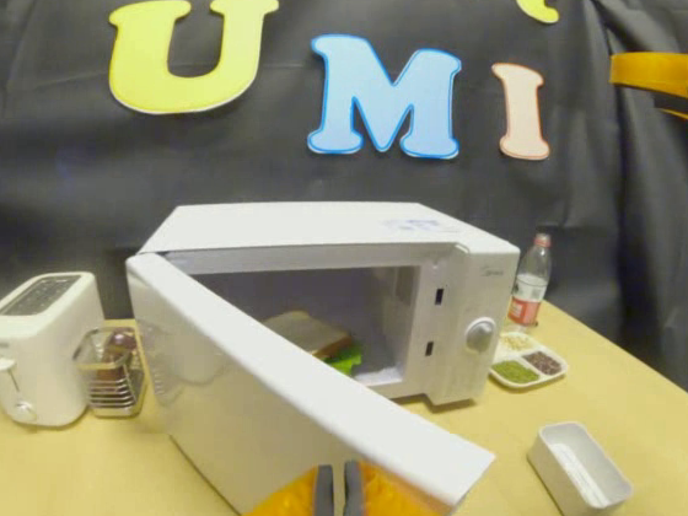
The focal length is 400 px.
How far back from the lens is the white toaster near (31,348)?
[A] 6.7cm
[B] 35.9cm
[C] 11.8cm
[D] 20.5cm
B
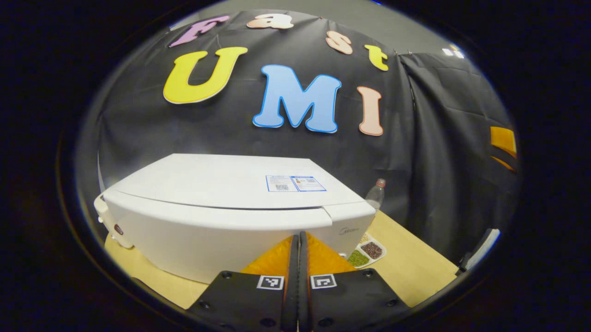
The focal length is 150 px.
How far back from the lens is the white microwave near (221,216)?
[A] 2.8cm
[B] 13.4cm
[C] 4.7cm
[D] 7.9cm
B
